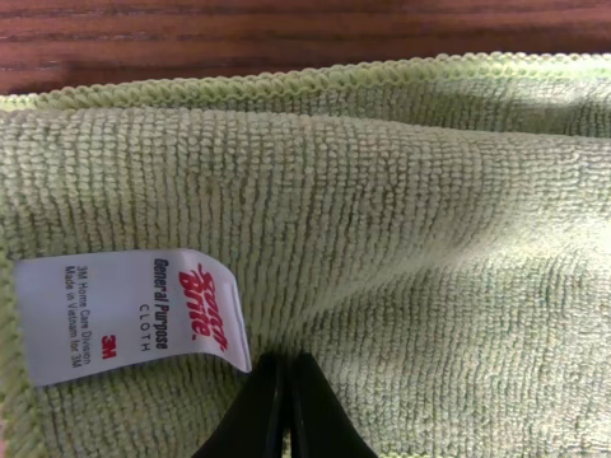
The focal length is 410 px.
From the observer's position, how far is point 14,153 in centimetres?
7.1

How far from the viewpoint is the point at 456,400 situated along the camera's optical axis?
100 millimetres

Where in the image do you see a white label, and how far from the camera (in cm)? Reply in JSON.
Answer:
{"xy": [127, 317], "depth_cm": 8.0}

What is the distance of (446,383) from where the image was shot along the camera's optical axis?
99mm

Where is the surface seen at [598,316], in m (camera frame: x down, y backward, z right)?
(0.021, -0.104, 0.071)

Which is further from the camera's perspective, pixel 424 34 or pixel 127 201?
pixel 424 34

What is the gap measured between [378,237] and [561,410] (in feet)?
0.229

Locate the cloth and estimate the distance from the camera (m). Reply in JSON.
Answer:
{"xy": [407, 218], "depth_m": 0.084}

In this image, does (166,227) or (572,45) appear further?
(572,45)

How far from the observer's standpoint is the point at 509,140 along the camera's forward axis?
0.089 metres

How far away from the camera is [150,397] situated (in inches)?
3.34

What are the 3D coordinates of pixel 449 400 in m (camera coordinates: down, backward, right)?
(0.041, -0.100, 0.034)

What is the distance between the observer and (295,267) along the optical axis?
0.273ft

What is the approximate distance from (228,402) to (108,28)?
0.276ft

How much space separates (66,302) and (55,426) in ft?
0.086

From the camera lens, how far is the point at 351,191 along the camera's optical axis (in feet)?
0.265

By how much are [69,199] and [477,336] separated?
0.093 meters

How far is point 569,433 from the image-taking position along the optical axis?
0.108 m
